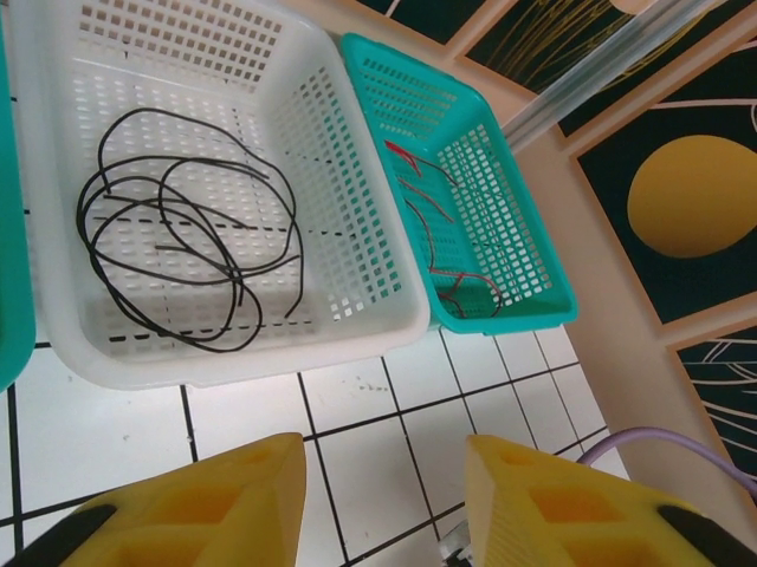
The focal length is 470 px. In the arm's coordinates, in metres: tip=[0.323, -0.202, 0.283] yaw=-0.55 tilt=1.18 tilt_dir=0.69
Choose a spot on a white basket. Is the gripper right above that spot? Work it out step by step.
White basket: pixel (355, 225)
Where the gripper would land: (90, 551)
Gap right in the picture ~ 0.122 m
Gap up in the picture ~ 0.265 m
Picture right, in the arm's axes = (cos(yaw), sin(yaw)) = (cos(-0.55), sin(-0.55)) = (0.853, -0.523)
Picture up, in the arm's axes = (-sin(yaw), cos(yaw)) = (0.523, 0.853)
Move = gap right * picture right + gap up * picture up = 0.122 * (0.853, -0.523) + 0.265 * (0.523, 0.853) = (0.243, 0.162) m
New position = tip + move = (0.323, -0.202) + (0.243, 0.162) = (0.566, -0.040) m
Distance to move = sqrt(0.243**2 + 0.162**2) = 0.292 m
Lined up (within 0.02 m)? 0.292 >= 0.02, so no
